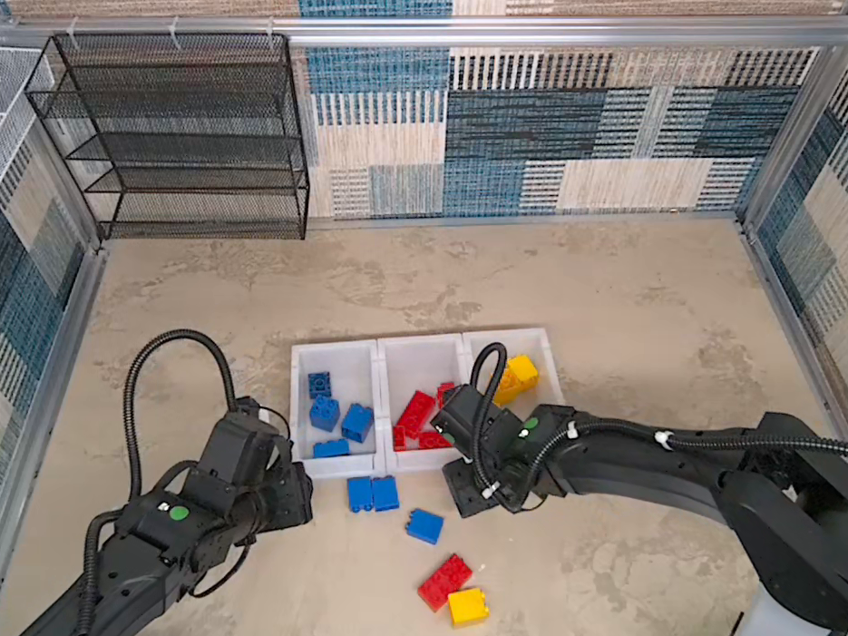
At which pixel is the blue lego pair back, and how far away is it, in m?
(377, 494), 0.903 m
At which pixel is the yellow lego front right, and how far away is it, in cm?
(469, 605), 80.6 cm
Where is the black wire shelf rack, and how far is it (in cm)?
(166, 135), 111.4 cm
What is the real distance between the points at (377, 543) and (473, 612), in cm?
14.9
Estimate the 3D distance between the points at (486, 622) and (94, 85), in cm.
92.5
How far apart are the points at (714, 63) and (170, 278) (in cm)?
92.7
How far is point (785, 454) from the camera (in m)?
0.52
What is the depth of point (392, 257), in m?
1.19
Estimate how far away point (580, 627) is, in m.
0.81
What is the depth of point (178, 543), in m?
0.56
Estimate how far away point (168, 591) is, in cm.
54.9
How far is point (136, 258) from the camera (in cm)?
119.3
